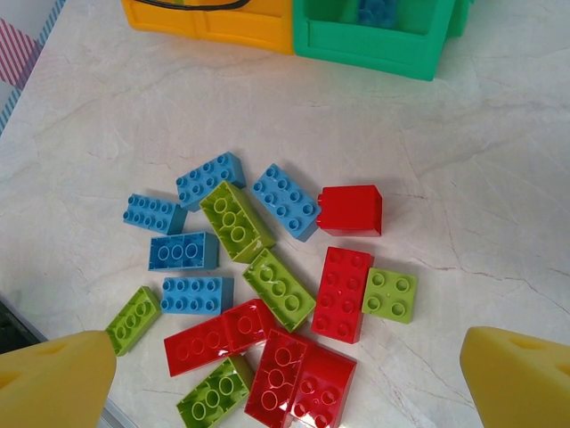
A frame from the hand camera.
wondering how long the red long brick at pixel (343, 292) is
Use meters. approx. 0.064 m
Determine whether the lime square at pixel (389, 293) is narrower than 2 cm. nope
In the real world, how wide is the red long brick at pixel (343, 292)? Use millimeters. approx. 32 mm
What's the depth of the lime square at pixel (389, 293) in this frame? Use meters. approx. 0.235 m
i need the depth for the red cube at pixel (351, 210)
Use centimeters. approx. 24.8 cm
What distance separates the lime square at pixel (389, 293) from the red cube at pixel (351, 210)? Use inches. approx. 2.4 in
